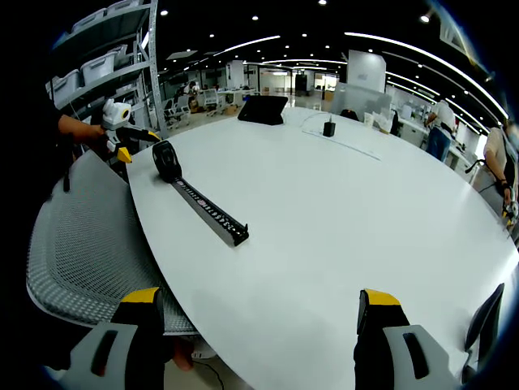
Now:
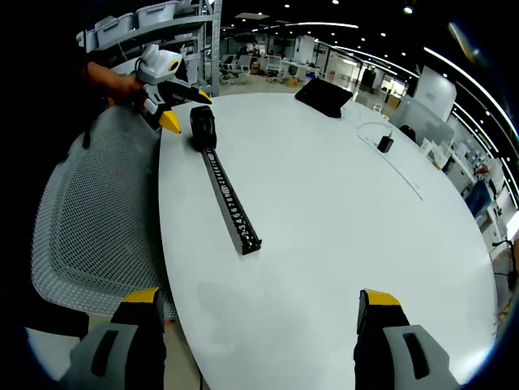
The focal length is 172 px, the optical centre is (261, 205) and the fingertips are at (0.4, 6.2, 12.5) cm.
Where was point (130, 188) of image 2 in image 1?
[113, 219]
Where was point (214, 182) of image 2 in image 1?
[189, 200]
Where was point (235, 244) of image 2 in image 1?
[224, 239]
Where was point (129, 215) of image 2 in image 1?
[118, 242]
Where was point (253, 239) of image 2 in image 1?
[240, 229]
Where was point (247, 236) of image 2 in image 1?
[234, 229]
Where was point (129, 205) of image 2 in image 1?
[115, 232]
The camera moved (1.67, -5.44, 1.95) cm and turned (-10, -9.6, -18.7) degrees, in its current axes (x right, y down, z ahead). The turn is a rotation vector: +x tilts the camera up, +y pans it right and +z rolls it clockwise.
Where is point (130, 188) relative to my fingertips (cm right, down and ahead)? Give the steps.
Match in image 1: (113, 219)
Lens distortion: too large to triangulate
Estimated depth ≈ 22.7 cm
Right of the camera ≈ -21.8 cm
Down from the camera ≈ -2.8 cm
From the fingertips = (right, down, depth) - fingertips = (-21.8, -2.8, 22.7) - (0.4, 6.2, 12.5) = (-22.2, -9.0, 10.2) cm
Between the fingers? no
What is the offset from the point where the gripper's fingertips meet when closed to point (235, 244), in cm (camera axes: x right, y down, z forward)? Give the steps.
Match in image 1: (224, 239)
Lens distortion: small
Corrected for the turn = (224, 239) rotated by (10, 9.6, 18.7) degrees = (249, 200)
Shift in y = 200 - 244 = -44 px
Pixels from centre = 200 - 205 = -5 px
Depth = (focal length · move down - pixels from centre · move ahead) / shift = (172 · (-5.44) - (-5) · 1.95) / (-44) = (-935.68 - (-9.75)) / (-44) = -925.93 / (-44) = 21.0 cm
Right of the camera = (x - centre x) · depth / focal length = (235 - 261) · 21.0 / 172 = -3.2 cm
Down from the camera = (y - centre y) · depth / focal length = (244 - 205) · 21.0 / 172 = 4.8 cm
From the fingertips = (right, down, depth) - fingertips = (-3.2, 4.8, 21.0) - (0.4, 6.2, 12.5) = (-3.6, -1.4, 8.5) cm
Between the fingers? no
